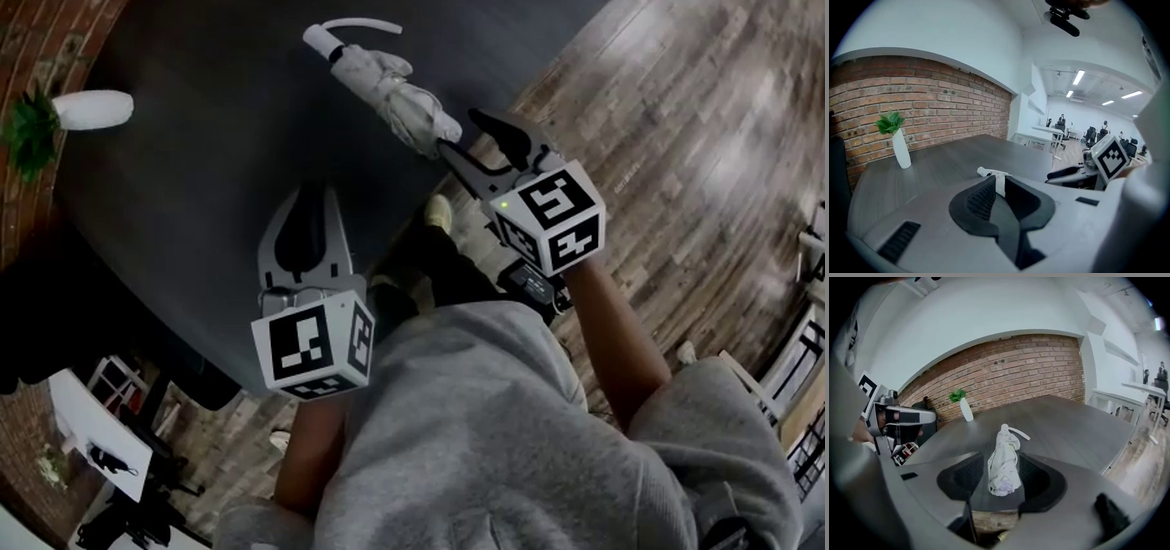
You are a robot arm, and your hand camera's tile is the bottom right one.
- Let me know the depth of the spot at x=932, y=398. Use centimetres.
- 84 cm
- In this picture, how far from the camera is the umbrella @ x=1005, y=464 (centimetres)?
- 15 cm
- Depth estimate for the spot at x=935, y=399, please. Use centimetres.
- 84 cm
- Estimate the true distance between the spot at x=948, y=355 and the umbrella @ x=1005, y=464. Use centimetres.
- 100 cm
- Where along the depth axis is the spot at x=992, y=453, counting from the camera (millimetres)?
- 280 mm
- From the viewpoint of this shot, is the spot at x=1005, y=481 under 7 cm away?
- No
